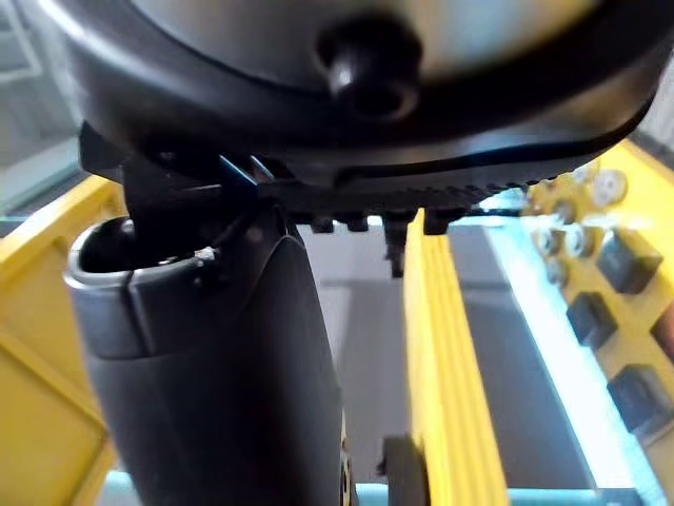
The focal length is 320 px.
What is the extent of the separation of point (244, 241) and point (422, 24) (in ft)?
0.143

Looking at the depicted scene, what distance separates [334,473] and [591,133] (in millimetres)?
99

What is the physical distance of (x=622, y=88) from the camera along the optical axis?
5.3cm

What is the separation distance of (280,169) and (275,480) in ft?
0.214

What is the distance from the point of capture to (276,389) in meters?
0.064

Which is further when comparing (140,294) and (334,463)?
(334,463)

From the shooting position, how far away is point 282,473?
0.220 feet

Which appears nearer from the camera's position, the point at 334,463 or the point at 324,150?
the point at 324,150

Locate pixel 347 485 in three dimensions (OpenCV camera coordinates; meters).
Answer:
(0.001, 0.082, 0.115)

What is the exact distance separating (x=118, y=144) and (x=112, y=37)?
0.070 ft

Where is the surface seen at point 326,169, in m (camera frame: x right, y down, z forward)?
(-0.003, -0.017, 0.062)

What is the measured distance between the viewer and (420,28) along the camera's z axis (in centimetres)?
4.6

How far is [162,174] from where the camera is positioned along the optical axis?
0.064 metres

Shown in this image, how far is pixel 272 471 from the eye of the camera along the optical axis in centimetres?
6.5

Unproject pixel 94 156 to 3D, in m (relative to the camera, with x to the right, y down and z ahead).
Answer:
(-0.058, -0.023, 0.074)

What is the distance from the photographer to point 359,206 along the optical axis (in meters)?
0.080

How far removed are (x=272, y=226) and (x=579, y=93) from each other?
0.193ft

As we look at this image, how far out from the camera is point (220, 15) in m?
0.049

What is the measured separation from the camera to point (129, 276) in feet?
0.155

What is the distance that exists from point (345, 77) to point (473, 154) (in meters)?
0.029
